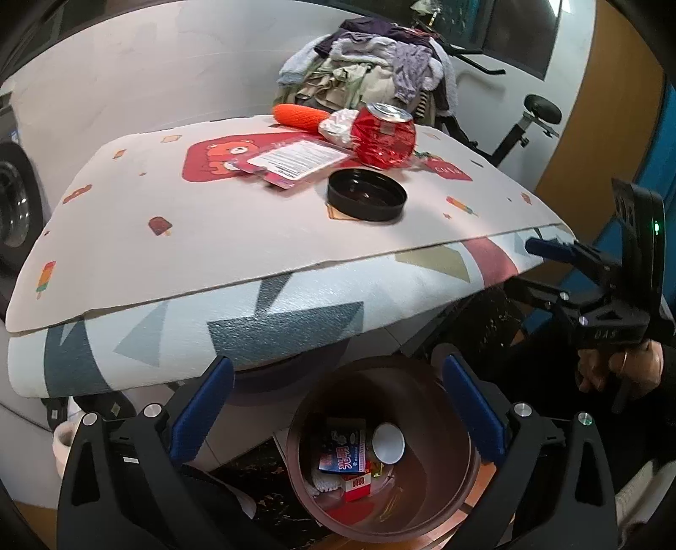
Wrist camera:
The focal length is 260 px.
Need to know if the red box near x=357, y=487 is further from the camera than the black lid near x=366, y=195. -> yes
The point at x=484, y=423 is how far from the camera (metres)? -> 0.068 metres
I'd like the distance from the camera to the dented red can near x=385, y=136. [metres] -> 0.323 metres
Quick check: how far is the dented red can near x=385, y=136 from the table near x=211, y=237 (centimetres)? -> 26.8 centimetres
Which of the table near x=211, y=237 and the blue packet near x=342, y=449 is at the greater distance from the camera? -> the blue packet
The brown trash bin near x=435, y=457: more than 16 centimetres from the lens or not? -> yes
